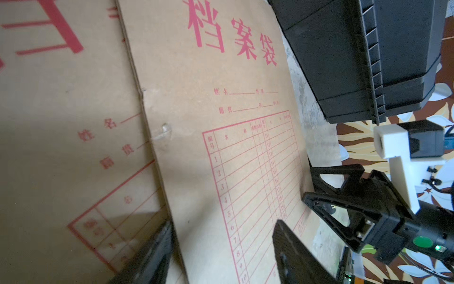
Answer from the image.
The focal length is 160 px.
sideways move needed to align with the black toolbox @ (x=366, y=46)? Right 8.5 inches
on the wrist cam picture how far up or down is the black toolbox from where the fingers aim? Up 3.8 inches
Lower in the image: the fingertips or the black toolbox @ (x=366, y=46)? The fingertips
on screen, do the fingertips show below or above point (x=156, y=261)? Above
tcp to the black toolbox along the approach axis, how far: 8.4 inches
